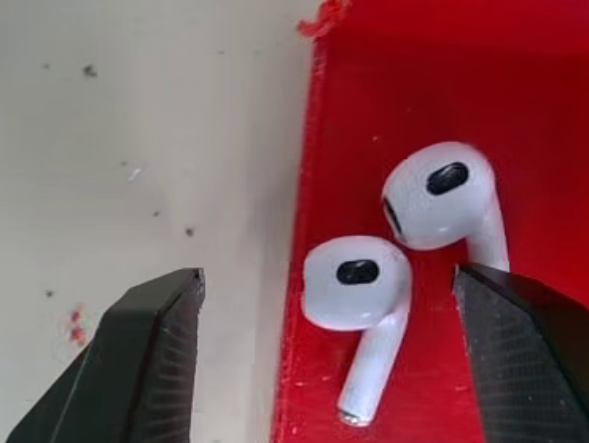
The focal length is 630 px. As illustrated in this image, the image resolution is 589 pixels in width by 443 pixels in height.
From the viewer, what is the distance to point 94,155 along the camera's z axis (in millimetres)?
119

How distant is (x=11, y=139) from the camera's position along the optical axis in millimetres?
119

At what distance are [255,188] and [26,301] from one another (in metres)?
0.050

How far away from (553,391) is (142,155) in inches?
3.27

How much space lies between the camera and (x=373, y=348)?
0.111 metres

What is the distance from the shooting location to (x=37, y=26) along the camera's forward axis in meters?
0.117

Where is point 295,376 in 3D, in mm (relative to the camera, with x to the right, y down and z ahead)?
(0, 30, 119)

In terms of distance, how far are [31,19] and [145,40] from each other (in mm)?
22

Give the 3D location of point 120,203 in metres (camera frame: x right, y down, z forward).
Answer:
(-0.033, -0.003, 0.120)

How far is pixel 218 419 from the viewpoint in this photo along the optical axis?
12.1 centimetres

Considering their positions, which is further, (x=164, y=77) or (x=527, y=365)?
(x=164, y=77)

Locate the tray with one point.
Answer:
(561, 93)

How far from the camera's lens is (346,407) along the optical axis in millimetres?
114

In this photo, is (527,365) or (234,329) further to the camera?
(234,329)

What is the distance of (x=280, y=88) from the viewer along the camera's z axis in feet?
0.387

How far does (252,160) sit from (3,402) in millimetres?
68

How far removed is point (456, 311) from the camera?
4.62 inches
